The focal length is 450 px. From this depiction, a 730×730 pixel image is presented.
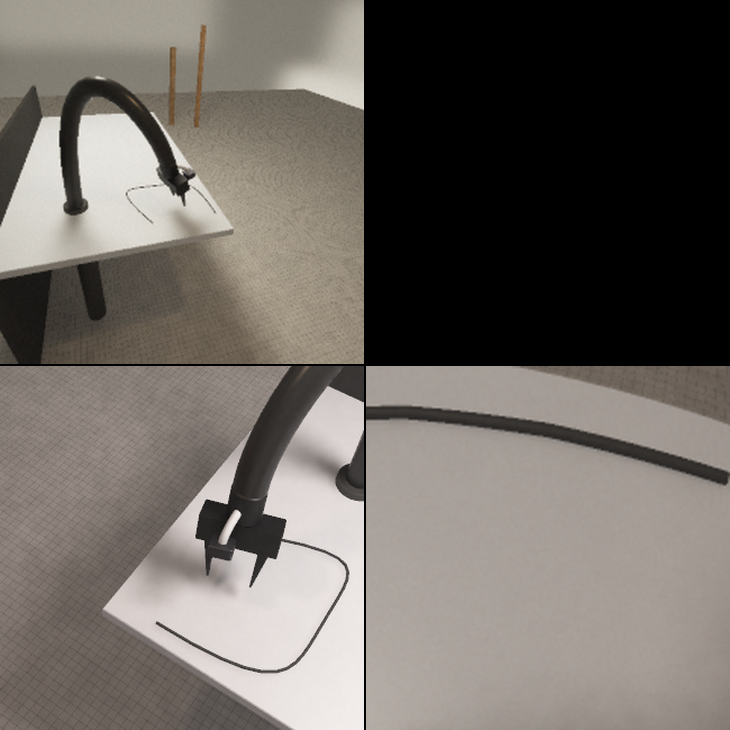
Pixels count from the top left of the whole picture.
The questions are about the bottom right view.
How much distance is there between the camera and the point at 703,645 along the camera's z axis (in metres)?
0.149

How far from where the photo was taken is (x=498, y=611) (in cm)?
14.9

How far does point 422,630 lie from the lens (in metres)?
0.146

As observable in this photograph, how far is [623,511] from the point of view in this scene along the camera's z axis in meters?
0.163

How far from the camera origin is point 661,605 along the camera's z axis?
153mm

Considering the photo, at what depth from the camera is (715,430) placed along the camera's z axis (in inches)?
7.01

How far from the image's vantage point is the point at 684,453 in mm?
173

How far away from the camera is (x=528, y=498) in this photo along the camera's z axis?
0.536ft
